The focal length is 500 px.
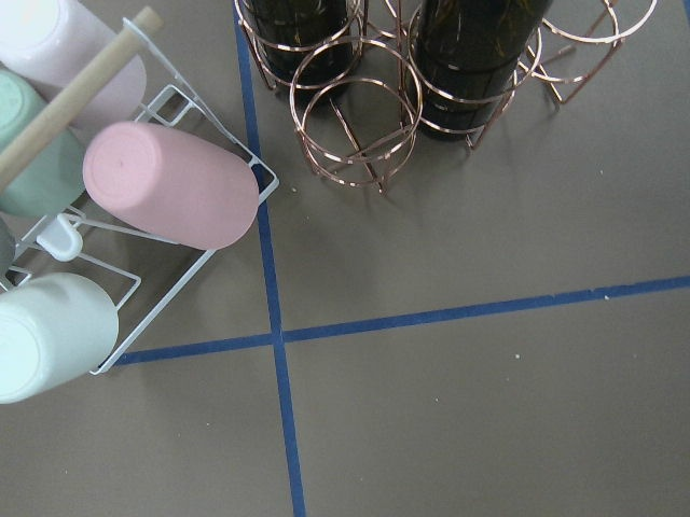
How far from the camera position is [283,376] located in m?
0.422

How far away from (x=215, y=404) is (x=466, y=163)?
0.297 m

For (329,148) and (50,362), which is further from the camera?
(329,148)

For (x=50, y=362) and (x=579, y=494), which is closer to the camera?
(x=50, y=362)

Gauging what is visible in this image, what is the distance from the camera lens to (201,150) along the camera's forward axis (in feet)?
1.037

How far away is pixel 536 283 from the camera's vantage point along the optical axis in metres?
0.421

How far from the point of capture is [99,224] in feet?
1.056

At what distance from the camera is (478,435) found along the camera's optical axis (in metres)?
0.411

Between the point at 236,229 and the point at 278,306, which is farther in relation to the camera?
the point at 278,306

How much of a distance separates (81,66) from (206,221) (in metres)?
0.119

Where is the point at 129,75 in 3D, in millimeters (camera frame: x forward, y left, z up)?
(342, 147, 127)

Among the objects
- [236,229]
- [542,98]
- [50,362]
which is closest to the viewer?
[50,362]

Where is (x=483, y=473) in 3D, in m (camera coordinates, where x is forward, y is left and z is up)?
(0.408, -0.112, -0.173)

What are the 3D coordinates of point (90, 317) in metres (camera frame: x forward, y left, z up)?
(0.319, 0.163, -0.036)

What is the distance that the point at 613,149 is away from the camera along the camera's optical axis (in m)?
0.431

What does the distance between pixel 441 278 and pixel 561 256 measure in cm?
10.2

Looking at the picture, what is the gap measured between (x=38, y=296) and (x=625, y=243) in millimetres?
437

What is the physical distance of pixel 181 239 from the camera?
0.338 metres

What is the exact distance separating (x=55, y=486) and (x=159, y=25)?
379 millimetres

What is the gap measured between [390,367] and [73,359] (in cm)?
23.5

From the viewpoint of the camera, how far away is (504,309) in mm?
420

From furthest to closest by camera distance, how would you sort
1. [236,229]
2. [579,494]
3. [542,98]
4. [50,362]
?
[542,98], [579,494], [236,229], [50,362]

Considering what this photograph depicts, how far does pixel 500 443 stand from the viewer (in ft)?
1.343
